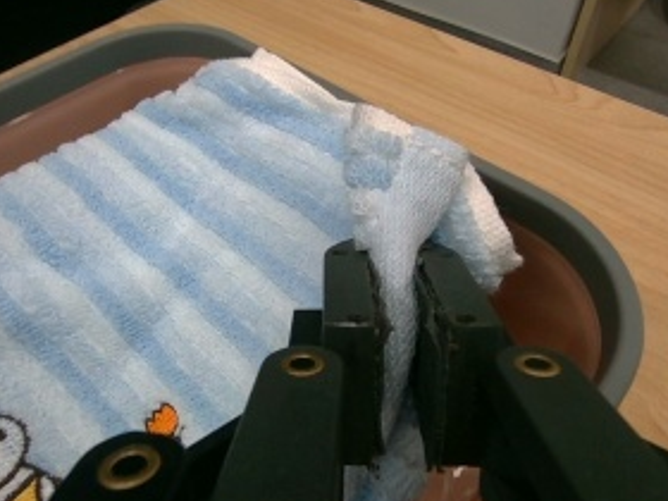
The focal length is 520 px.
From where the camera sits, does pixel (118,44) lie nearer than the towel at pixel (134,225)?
No.

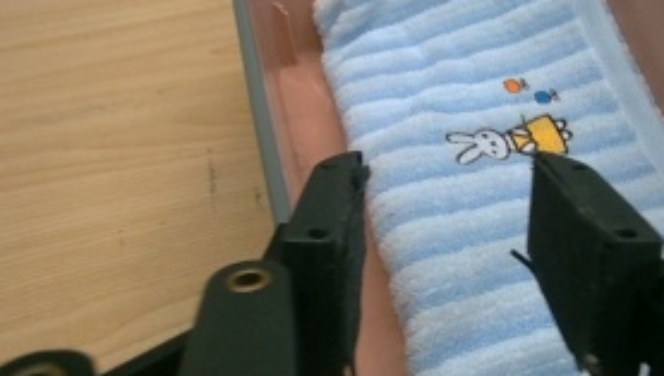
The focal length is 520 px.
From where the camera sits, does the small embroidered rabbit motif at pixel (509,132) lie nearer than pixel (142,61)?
Yes.

